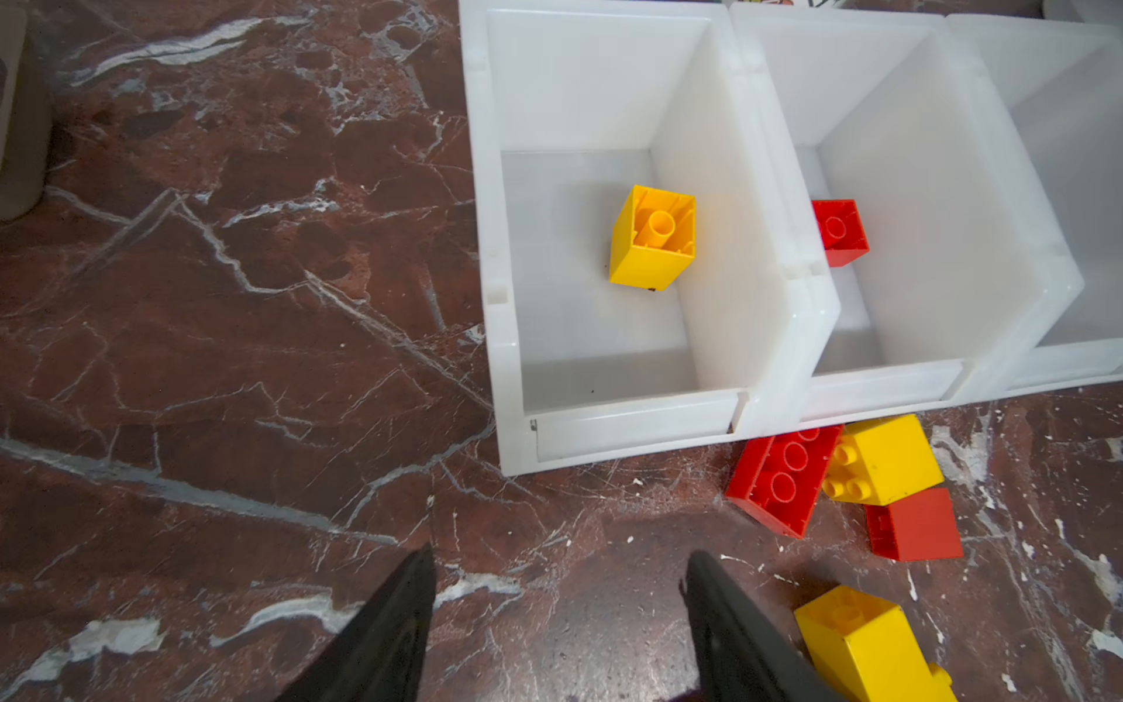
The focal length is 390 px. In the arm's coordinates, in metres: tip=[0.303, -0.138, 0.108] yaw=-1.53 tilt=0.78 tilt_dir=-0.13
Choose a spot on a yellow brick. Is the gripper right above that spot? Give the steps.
Yellow brick: at (653, 240)
Spot straight below the gripper: (526, 524)
Offset right in the picture ≈ 0.055 m
Offset up in the picture ≈ 0.122 m
Picture right, in the arm's axes = (cos(yaw), sin(yaw)) = (cos(-1.53), sin(-1.53)) = (0.041, -0.999)
Picture up, in the arm's axes = (-sin(yaw), cos(yaw)) = (0.999, 0.041)
Move = offset right × picture right + offset up × picture up = 0.055 × (0.041, -0.999) + 0.122 × (0.999, 0.041) = (0.124, -0.050) m
New position = tip + move = (0.303, -0.138) + (0.124, -0.050) = (0.427, -0.188) m
Distance to move = √(0.124² + (-0.050)²) = 0.134 m
Lined up (within 0.02 m)? 0.134 ≥ 0.02, so no
